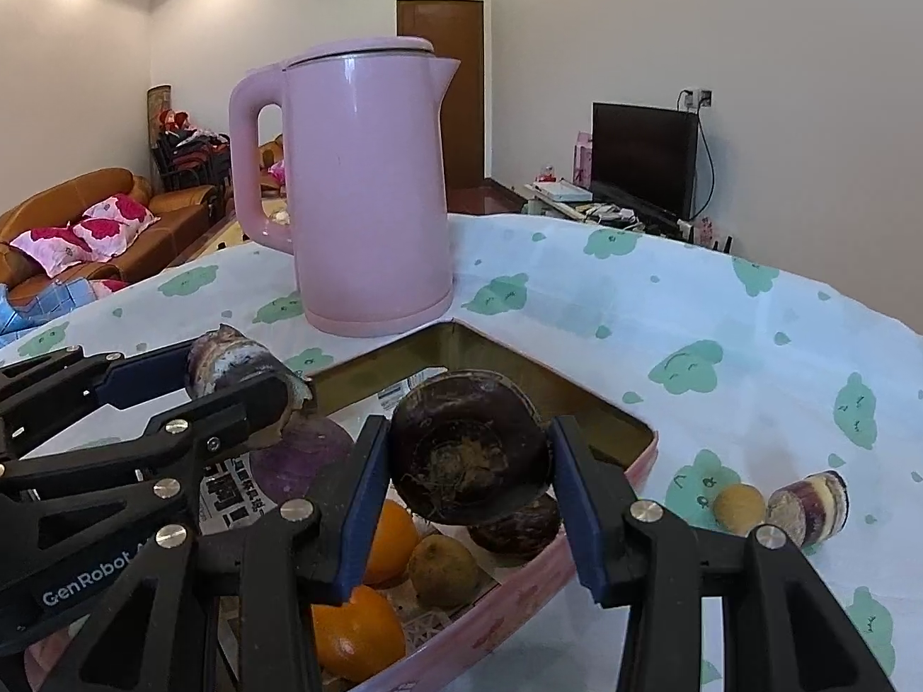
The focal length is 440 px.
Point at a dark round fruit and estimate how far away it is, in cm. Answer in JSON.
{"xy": [468, 445], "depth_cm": 10.6}
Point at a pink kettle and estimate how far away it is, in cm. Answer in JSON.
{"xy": [365, 234], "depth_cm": 31.1}
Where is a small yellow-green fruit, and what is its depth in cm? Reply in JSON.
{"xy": [739, 506], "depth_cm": 16.3}
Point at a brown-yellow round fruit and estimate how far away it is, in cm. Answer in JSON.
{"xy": [444, 572], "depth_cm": 13.9}
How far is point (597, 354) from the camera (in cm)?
31.5
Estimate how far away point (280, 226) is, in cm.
36.0
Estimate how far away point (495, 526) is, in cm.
15.5
